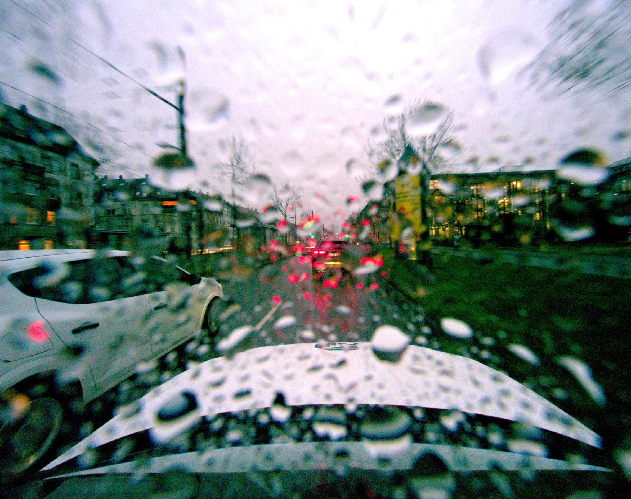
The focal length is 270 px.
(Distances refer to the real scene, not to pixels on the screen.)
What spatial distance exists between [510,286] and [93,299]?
7.66 m

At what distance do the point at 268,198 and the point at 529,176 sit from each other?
5634 centimetres

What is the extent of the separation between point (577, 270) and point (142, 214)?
69.3 m

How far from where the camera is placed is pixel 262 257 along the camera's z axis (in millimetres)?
19452

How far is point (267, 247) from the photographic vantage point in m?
20.6

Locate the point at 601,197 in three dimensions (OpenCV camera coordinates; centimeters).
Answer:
(1931, -348, 1671)

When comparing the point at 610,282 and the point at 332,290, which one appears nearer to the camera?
the point at 610,282

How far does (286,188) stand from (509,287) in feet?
91.1

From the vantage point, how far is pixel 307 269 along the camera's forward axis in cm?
1038

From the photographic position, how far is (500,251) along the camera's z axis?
16867 millimetres

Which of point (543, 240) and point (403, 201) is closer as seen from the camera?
point (403, 201)

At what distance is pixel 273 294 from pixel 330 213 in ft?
13.6

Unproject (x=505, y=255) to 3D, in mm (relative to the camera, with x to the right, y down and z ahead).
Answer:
(10709, 324, 14380)

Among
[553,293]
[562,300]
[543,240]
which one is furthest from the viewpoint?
[543,240]

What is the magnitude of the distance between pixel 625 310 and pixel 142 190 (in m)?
70.6

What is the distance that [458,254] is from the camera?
622 inches

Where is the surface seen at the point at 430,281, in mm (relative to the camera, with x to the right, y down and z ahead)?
(3388, 916, 7716)

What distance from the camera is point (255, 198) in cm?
1720

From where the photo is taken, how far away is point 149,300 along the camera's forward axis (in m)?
3.11

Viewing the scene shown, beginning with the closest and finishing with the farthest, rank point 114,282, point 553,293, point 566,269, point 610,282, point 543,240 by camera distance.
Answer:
point 114,282 < point 553,293 < point 610,282 < point 566,269 < point 543,240

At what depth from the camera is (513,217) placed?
28035mm

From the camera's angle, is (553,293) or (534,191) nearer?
(553,293)

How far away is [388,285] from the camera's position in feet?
26.8
